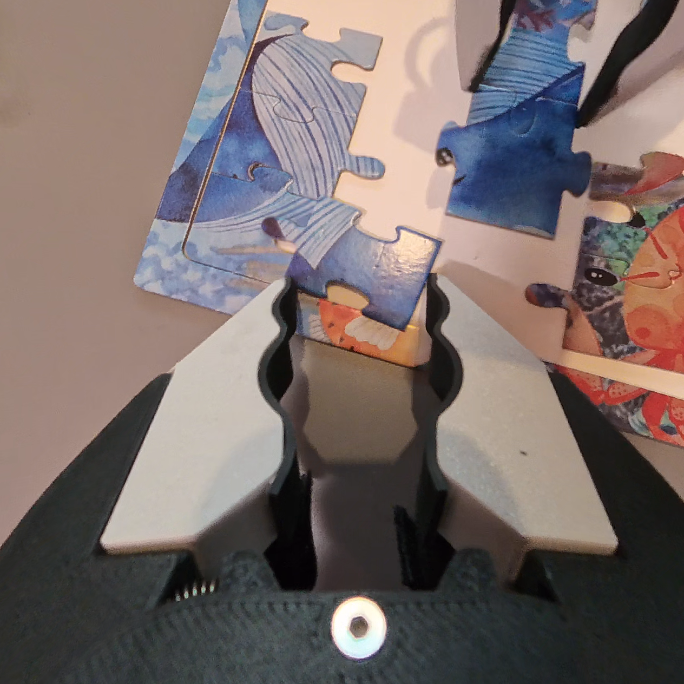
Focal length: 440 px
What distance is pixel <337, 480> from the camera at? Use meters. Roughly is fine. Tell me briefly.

Seen from the camera, pixel <337, 480> lies at a depth of 0.15 m.

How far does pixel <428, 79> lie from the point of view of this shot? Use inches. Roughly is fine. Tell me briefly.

From the viewpoint of this photo, pixel <428, 79> is 6 in away.

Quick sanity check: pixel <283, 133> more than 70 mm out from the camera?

yes

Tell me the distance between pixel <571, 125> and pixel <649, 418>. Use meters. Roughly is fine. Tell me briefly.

Measured point to point, pixel <571, 125> and pixel <649, 418> are 0.10 m apart.

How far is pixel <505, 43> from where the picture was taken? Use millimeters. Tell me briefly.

From the lens, pixel <505, 43> is about 146 mm away.

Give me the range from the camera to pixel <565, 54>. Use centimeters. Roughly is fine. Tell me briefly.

In camera coordinates, pixel <565, 54> has a depth of 14 cm.

